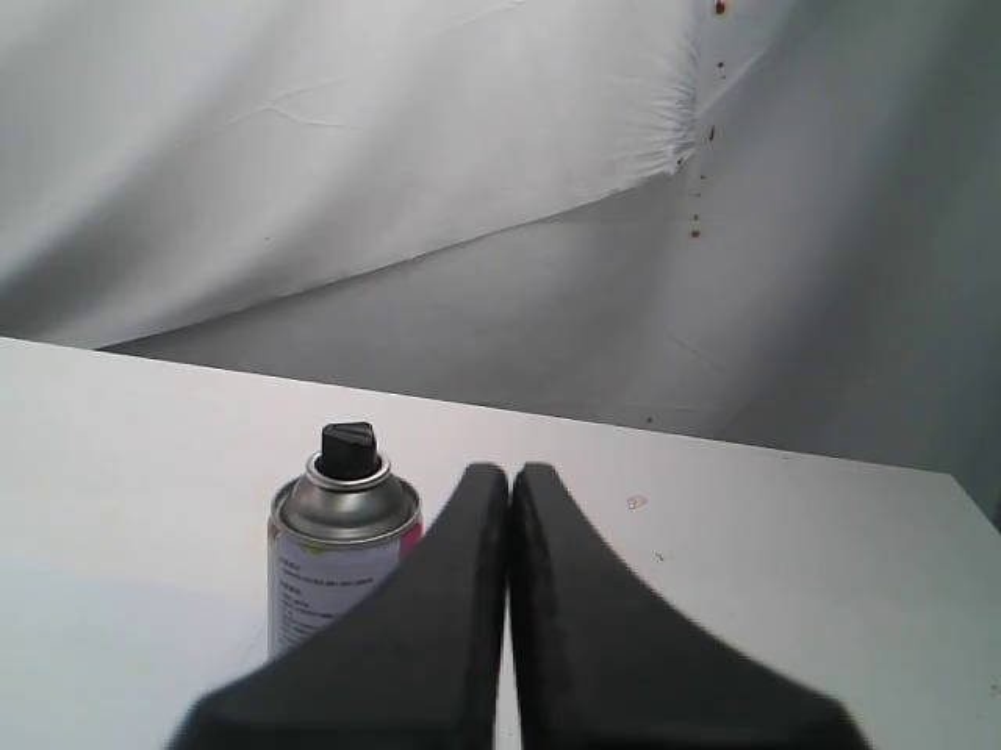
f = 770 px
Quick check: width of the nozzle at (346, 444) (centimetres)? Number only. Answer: 2.1
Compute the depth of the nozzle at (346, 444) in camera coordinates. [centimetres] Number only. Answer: 28.8
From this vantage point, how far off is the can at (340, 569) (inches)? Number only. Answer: 11.1
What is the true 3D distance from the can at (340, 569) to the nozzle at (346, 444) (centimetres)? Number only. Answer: 4.5
